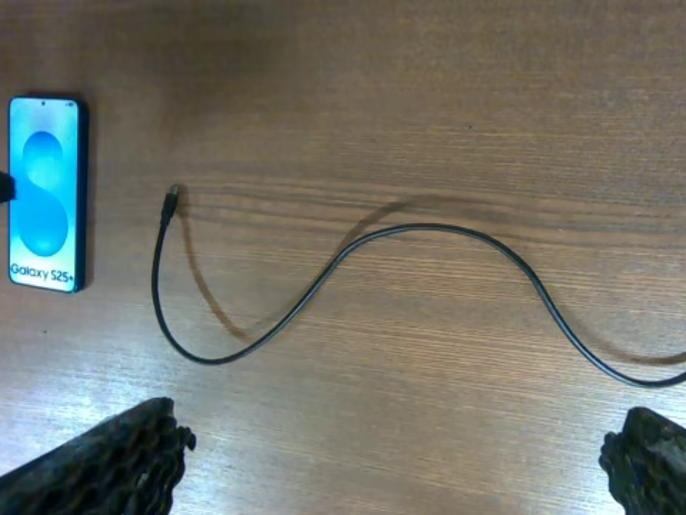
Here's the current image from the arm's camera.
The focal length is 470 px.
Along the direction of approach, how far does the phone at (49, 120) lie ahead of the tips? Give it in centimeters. 31.3 centimeters
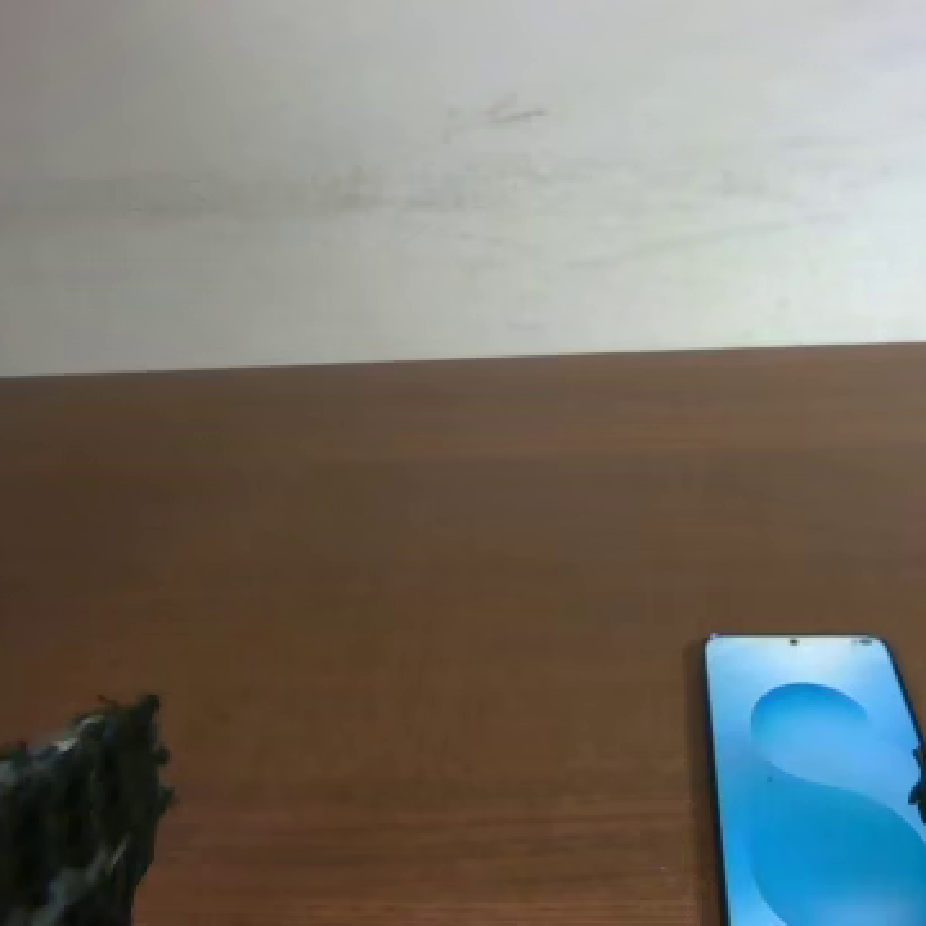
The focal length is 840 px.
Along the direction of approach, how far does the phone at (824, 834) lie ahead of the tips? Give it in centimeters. 11.7 centimeters
